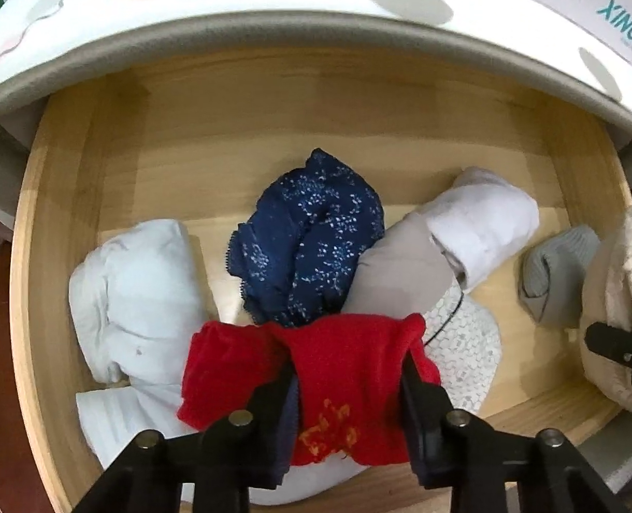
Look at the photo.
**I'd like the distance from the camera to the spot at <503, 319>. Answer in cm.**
About 20.4 cm.

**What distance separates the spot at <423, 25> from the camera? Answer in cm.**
That's 6.9 cm.

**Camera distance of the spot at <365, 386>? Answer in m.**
The depth is 0.094 m.

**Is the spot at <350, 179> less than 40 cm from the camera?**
yep

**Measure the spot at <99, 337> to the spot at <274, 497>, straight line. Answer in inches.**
It comes to 4.6 in.

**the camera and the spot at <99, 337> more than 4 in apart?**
yep

